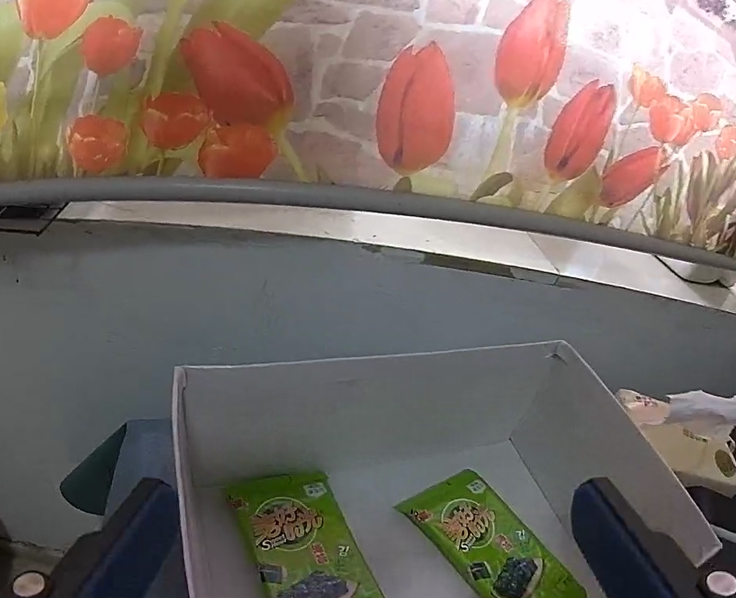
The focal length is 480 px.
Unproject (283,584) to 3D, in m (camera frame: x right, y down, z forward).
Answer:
(-0.053, 0.173, 0.252)

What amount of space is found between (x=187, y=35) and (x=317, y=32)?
0.087 metres

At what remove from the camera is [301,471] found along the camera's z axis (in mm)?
334

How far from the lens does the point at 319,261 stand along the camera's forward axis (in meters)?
0.410

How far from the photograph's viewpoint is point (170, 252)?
38.8 cm

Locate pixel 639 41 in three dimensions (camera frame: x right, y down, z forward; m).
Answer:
(0.223, -0.222, 0.311)

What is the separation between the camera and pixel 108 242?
14.70 inches

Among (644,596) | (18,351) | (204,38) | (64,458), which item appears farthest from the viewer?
(64,458)

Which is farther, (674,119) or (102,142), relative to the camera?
(674,119)

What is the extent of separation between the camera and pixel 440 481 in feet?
1.173

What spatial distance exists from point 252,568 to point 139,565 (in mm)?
224

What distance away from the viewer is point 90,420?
1.554 ft

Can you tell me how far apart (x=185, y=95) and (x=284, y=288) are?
0.191m

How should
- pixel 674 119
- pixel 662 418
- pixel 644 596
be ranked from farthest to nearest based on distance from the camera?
pixel 674 119
pixel 662 418
pixel 644 596

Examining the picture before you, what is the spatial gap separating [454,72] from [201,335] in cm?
31.7

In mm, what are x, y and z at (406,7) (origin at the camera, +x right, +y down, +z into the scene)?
(25, -201, 283)

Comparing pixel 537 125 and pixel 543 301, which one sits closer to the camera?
pixel 537 125

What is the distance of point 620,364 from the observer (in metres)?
0.518

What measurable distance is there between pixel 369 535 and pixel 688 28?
1.639 feet

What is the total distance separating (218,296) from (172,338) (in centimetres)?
6.8

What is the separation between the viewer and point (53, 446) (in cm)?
49.4

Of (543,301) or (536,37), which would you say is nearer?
(536,37)

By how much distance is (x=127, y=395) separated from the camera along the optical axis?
1.505 feet
